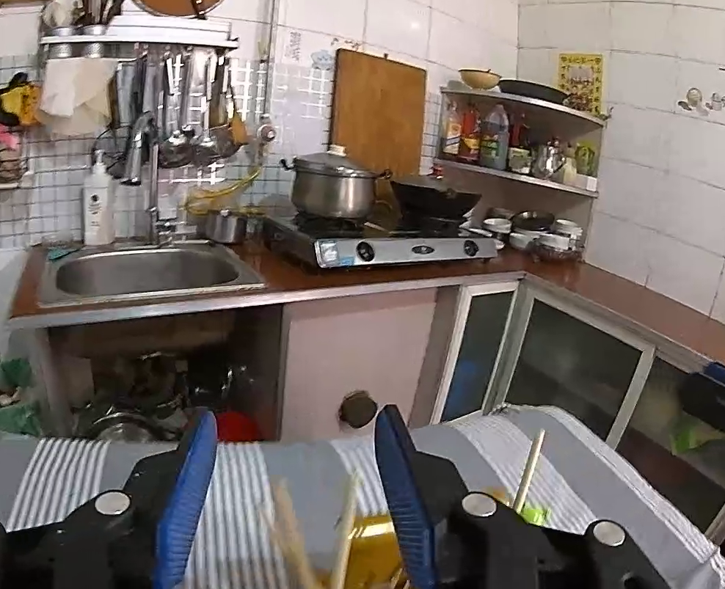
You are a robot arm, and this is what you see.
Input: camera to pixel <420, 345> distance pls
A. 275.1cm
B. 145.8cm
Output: B
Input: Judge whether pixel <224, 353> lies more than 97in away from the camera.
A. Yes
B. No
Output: B
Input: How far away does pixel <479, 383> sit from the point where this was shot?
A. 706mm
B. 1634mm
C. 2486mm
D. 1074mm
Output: B
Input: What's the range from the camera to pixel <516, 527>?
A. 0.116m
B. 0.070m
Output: B
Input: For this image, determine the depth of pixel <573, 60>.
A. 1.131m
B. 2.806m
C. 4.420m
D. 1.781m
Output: D
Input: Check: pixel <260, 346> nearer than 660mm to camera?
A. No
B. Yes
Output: A
